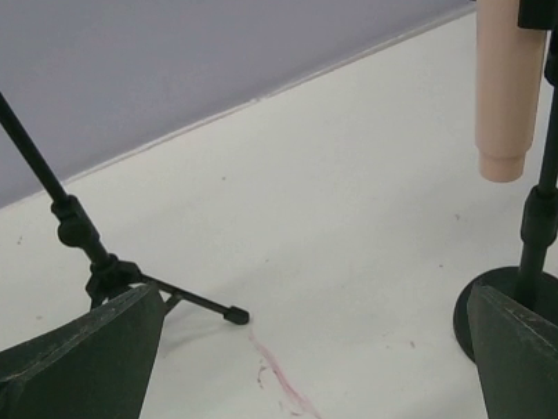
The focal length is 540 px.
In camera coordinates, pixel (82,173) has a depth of 0.724 m.
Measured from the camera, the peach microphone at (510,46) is 0.241 m away.
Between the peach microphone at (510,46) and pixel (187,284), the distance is 0.392 m.
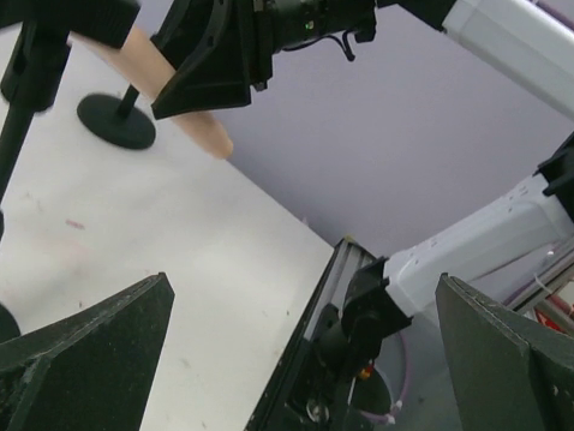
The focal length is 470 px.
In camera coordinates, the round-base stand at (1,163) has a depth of 0.266 m.
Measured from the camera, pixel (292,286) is 0.673 m away.
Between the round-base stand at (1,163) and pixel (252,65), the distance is 0.198 m.
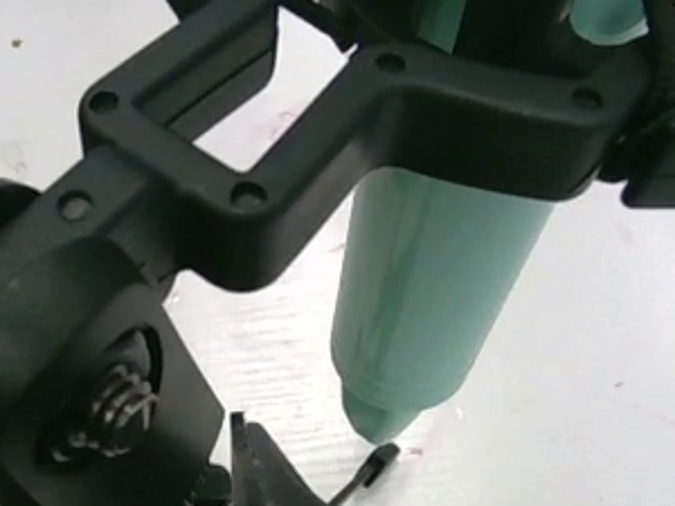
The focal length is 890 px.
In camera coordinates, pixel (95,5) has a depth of 0.469 m.
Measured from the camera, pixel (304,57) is 0.456 m away.
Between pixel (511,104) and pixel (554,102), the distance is 0.006 m.
